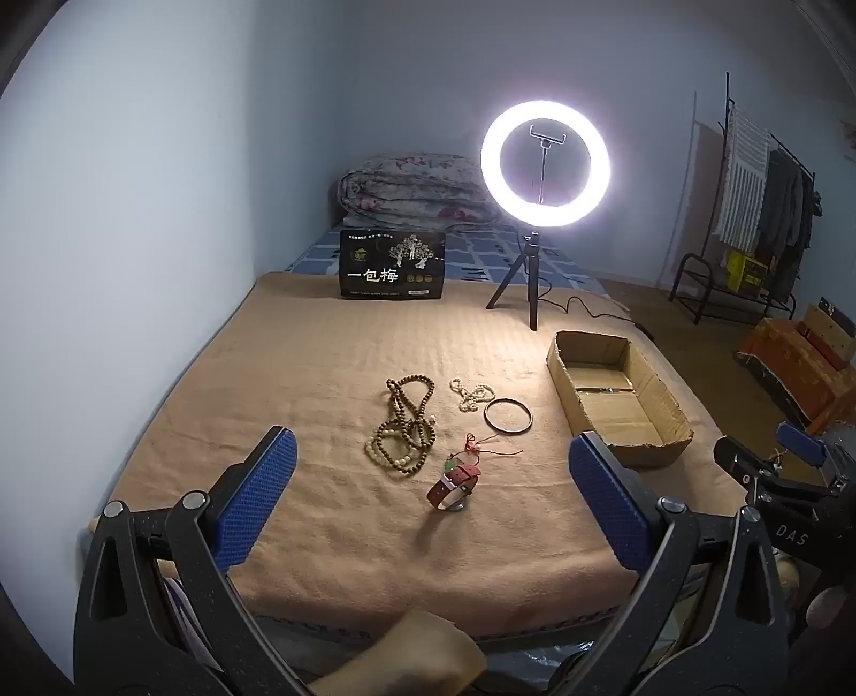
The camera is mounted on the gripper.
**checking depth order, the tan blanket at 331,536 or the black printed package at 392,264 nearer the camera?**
the tan blanket

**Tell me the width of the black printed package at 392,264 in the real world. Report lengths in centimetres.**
15.4 centimetres

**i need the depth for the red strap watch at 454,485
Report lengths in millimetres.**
301 millimetres

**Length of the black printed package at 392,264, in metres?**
0.235 metres

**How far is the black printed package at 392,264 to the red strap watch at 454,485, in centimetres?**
52.3 centimetres

